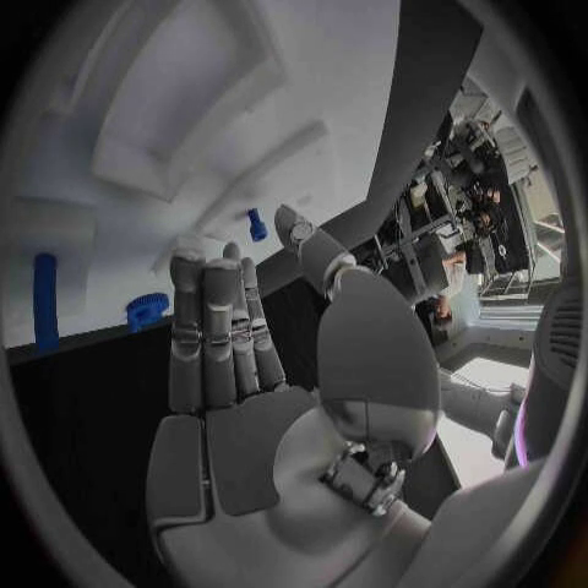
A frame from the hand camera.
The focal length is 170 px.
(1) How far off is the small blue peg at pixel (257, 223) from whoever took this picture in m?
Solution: about 0.121 m
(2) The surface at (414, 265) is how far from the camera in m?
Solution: about 0.952 m
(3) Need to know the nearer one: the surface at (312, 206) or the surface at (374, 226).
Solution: the surface at (312, 206)
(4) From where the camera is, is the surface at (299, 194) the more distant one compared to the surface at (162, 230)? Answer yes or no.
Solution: yes
